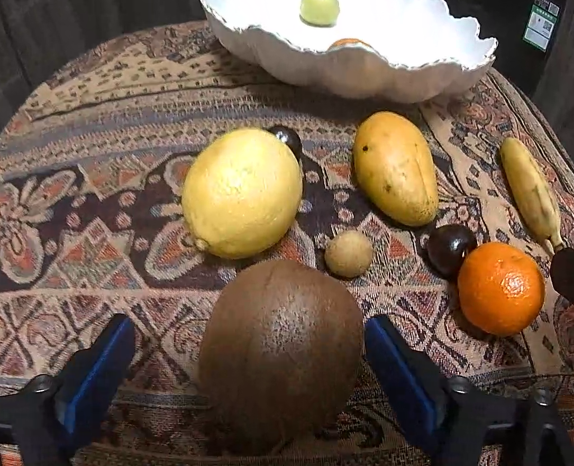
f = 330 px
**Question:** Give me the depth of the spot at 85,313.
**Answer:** The range from the camera to the spot at 85,313 is 0.133 m.

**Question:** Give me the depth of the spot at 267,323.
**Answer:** The range from the camera to the spot at 267,323 is 0.092 m.

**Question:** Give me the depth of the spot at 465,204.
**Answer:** The range from the camera to the spot at 465,204 is 0.180 m.

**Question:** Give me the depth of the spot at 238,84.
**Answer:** The range from the camera to the spot at 238,84 is 0.255 m.

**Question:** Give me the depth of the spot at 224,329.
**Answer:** The range from the camera to the spot at 224,329 is 0.096 m.

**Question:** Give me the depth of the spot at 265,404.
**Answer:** The range from the camera to the spot at 265,404 is 0.086 m.

